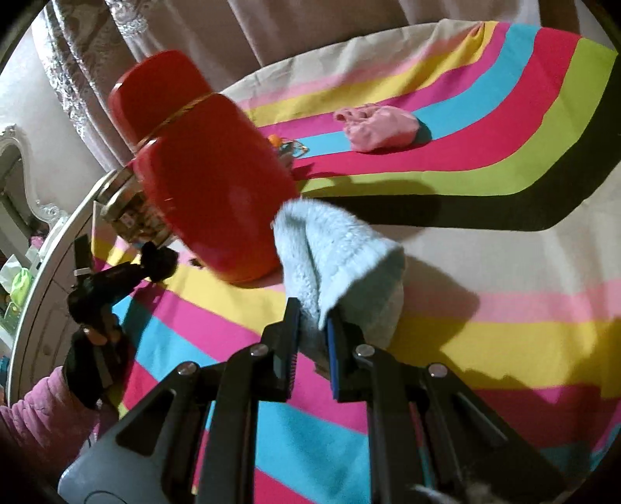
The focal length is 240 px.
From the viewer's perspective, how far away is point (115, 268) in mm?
246

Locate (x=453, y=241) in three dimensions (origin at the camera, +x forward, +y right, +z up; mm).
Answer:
(169, 113, 3)

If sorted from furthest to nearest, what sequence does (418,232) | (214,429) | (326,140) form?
(326,140) > (418,232) > (214,429)

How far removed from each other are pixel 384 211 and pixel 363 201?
0.032 meters

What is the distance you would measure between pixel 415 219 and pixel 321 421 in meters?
0.180

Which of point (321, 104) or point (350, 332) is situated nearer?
point (350, 332)

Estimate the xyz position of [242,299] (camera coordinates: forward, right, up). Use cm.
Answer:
(22.5, -6.9, -5.3)

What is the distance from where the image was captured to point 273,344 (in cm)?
8.6

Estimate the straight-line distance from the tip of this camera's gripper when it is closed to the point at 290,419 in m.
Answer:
0.086

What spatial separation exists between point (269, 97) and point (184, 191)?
1.152ft

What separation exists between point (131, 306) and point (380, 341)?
407 mm

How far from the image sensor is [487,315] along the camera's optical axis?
0.399 feet

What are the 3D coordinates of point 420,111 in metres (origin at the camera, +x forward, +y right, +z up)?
(0.282, 0.157, 0.194)

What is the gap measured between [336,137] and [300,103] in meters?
0.107

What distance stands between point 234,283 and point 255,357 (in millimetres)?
176

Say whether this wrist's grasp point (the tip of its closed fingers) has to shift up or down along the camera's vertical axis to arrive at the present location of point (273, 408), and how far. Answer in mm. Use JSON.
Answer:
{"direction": "down", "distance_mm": 82}

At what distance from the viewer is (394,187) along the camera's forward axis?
0.241 meters

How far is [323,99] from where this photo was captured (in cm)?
37.2

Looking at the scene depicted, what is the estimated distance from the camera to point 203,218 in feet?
0.583

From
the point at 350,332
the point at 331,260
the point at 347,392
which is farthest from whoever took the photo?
the point at 331,260

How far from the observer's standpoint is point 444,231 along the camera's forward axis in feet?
0.587

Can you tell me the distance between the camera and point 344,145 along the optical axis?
0.349m

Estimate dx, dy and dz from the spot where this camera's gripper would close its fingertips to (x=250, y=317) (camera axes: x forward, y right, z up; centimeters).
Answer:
(7.6, -5.8, -2.9)

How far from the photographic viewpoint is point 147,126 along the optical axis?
13.3cm

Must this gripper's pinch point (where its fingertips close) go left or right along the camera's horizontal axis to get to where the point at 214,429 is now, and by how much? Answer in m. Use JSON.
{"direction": "left", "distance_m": 0.026}

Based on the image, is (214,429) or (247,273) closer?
(214,429)

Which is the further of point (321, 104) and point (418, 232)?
point (321, 104)
